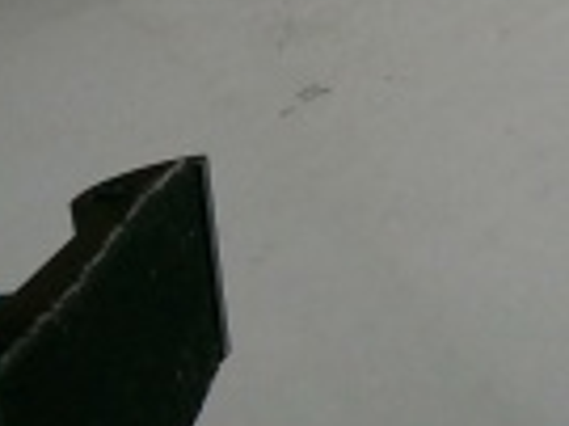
From the lens, the spot at pixel <14, 238> is about 0.236 meters away.
From the lens, the spot at pixel <503, 78> is about 0.244 meters away.
Taking depth into account, the spot at pixel <14, 238> and the spot at pixel <56, 115> are 0.046 meters apart.
The distance between the camera and the spot at pixel <545, 272> comes out to 0.194 meters.
In the real scene, the spot at pixel <6, 322> and the spot at pixel <503, 78> are separated by 0.191 meters, point to point.
The spot at pixel <52, 242> lies at roughly 0.232 meters from the camera.
From the viewpoint of this photo, the spot at pixel <107, 234> is 0.087 meters away.
In camera coordinates, the spot at pixel <6, 322> has a depth of 0.076 meters.
